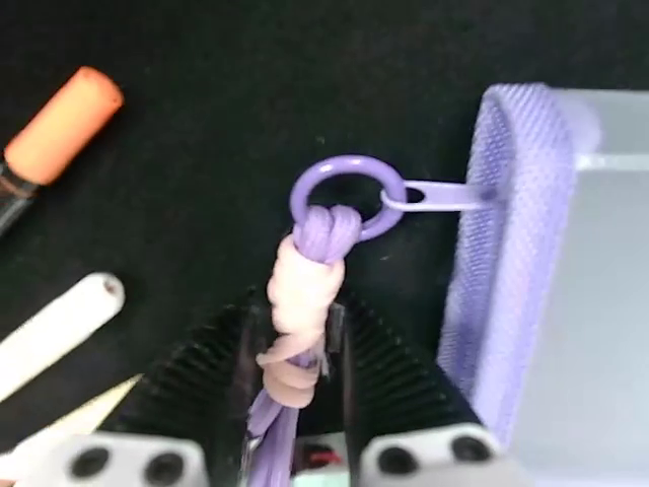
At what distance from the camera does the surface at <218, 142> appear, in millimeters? 104 millimeters.
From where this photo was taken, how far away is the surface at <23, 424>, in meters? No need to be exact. 0.14 meters.
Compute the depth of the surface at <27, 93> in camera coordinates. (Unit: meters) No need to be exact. 0.10 meters.
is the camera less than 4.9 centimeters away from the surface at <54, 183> No.
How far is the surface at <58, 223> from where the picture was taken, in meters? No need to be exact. 0.11 meters.
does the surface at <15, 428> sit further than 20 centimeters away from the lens No.
